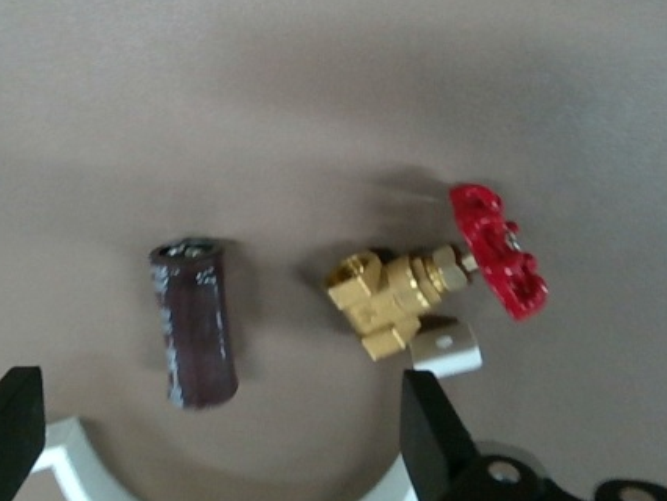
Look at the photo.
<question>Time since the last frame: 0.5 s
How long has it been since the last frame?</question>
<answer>0.5 seconds</answer>
<question>How wide is the dark cylindrical electrolytic capacitor at (x=196, y=323), so I know how far to open the claw in cm?</question>
<answer>2.6 cm or so.</answer>
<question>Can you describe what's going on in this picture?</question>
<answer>A few small objects lie on a plain grey-brown surface: a dark cylinder that looks like a capacitor, a brass valve with a red handle, and a small whitish block beside the valve. Black gripper parts show at the bottom corners, and part of a curved white object is visible along the bottom edge.</answer>
<question>how long is the thing, the dark cylindrical electrolytic capacitor at (x=196, y=323)
Answer in cm.</question>
<answer>Approximately 6.7 cm.</answer>
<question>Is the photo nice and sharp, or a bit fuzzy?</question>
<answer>It's a bit soft and grainy, with fine details blurred.</answer>
